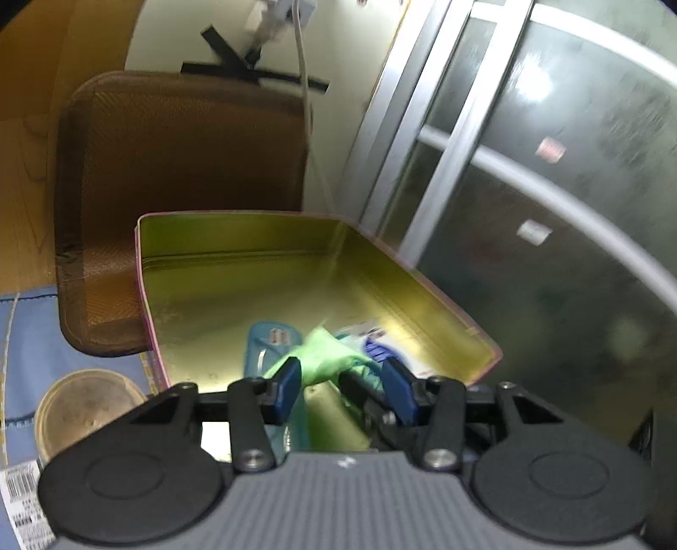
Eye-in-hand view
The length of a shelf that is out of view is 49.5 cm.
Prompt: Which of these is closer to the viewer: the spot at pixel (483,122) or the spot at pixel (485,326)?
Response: spot at pixel (483,122)

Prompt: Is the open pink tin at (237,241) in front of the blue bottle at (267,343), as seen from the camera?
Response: no

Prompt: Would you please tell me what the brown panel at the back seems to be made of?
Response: It seems to be made of a woven mesh material.

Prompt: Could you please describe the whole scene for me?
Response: A black gripper with blue parts is reaching into an open container with a shiny gold-coloured inside, holding a light green piece of material. A translucent blue object and a few other items are in the container. Behind it are a brown mesh panel and a frosted panel with silvery bars.

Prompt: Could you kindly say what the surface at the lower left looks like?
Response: It looks like a blue fabric surface with visible stitching.

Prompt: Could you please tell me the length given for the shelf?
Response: The shelf's given length is 49.5 cm.

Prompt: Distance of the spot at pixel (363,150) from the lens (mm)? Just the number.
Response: 500

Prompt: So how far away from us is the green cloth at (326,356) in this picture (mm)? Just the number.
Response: 227

